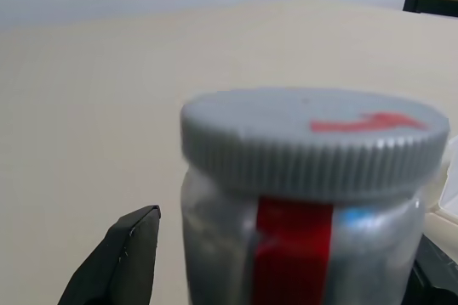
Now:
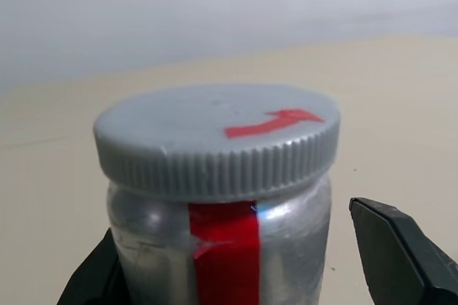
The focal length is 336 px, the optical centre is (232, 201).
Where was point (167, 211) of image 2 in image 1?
moved
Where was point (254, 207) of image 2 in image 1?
moved
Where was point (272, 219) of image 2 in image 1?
moved
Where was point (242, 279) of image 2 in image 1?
moved
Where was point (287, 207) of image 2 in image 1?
moved
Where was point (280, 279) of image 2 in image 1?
moved
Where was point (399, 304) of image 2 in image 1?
on the gripper
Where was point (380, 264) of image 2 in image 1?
on the gripper
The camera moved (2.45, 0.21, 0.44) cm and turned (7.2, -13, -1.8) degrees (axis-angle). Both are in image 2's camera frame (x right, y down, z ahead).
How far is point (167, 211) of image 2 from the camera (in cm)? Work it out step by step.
Match in image 1: it moved, so can't triangulate
Depth by eye ≈ 7.2 cm
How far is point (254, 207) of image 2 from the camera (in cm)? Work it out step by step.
Match in image 1: it moved, so can't triangulate
Depth by eye ≈ 7.2 cm
